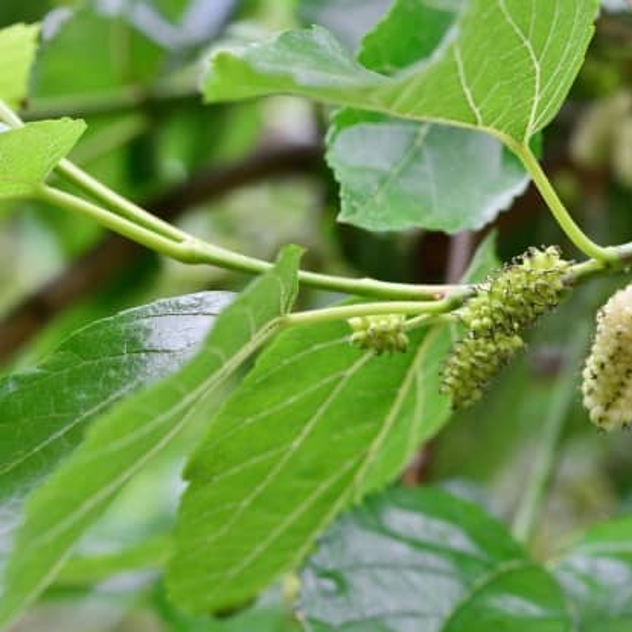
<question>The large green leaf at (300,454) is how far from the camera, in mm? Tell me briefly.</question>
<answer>The large green leaf at (300,454) sits 292 mm from the camera.</answer>
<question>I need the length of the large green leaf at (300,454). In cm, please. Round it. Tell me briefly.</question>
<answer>End to end, the large green leaf at (300,454) spans about 8 cm.</answer>
